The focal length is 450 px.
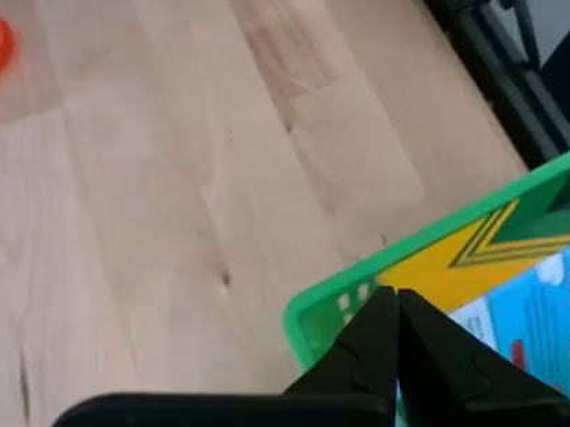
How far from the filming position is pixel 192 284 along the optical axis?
18.9cm

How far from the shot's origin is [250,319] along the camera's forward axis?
0.181 metres

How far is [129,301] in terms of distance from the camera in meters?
0.190

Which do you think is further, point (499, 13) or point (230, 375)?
point (499, 13)

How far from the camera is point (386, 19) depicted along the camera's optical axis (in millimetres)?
223

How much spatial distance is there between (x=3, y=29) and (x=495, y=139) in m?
0.244

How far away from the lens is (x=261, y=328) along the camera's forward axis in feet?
0.589

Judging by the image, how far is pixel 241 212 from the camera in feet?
0.645

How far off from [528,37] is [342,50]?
0.297ft

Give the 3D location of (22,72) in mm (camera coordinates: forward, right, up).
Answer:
(236, -125, 68)

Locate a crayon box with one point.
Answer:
(551,293)

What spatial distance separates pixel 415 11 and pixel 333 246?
13.1 cm

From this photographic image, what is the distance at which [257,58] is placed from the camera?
0.223m

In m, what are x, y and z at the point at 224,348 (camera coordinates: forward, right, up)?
(0.179, -0.023, -0.053)

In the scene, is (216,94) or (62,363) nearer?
(62,363)

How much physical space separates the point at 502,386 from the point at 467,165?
0.499 ft

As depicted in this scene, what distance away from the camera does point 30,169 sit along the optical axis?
21.7 centimetres

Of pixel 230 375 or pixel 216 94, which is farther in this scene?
pixel 216 94
